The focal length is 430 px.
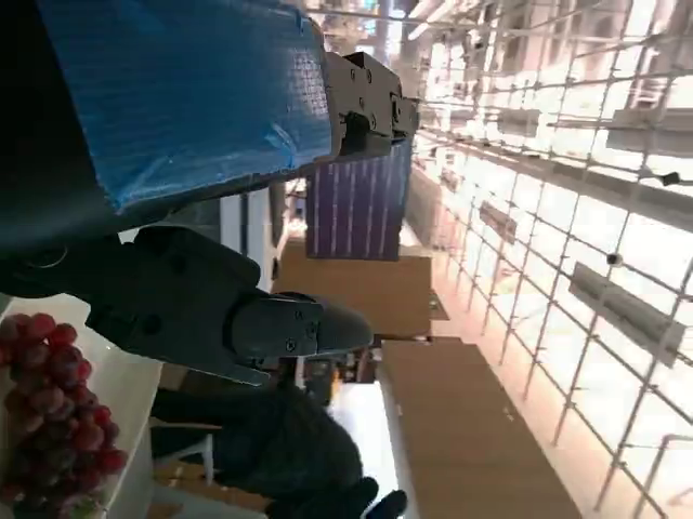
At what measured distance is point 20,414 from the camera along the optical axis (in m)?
0.280

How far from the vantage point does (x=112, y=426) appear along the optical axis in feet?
1.019

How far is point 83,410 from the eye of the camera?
0.295 m

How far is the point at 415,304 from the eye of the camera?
3.325 meters

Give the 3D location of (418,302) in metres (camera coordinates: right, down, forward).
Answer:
(0.576, 0.314, 3.332)

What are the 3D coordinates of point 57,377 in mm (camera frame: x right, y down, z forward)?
(-190, 77, 279)

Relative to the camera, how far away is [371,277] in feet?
10.631

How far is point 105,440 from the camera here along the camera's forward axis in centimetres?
30.4

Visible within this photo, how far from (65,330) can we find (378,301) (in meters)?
3.003

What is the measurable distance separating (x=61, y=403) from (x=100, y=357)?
127 mm

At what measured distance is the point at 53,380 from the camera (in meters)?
0.278

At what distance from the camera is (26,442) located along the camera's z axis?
0.944 feet

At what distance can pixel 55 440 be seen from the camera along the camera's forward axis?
0.285 meters

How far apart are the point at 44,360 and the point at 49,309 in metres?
0.057

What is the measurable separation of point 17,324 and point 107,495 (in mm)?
165

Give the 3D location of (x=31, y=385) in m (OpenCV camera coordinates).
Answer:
(-0.204, 0.080, 0.274)
